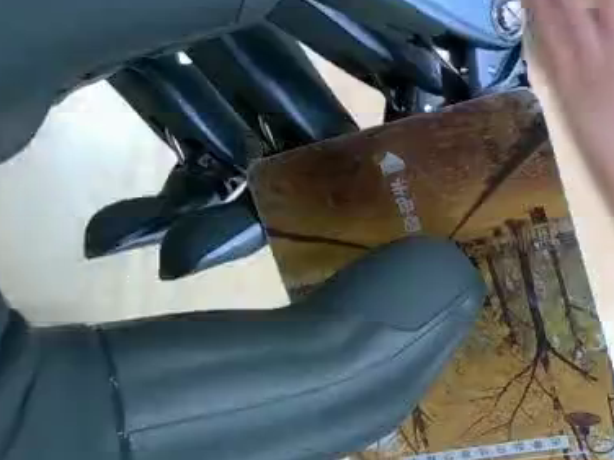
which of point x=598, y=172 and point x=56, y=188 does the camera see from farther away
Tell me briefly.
Point x=598, y=172, I'd say.
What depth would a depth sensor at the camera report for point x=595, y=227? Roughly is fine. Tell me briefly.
Point x=595, y=227 sits about 46cm away.
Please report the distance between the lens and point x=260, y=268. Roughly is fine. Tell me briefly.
30cm from the camera.
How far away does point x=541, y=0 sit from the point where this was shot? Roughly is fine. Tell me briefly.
Approximately 40cm.
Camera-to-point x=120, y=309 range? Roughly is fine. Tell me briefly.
Depth: 26cm.
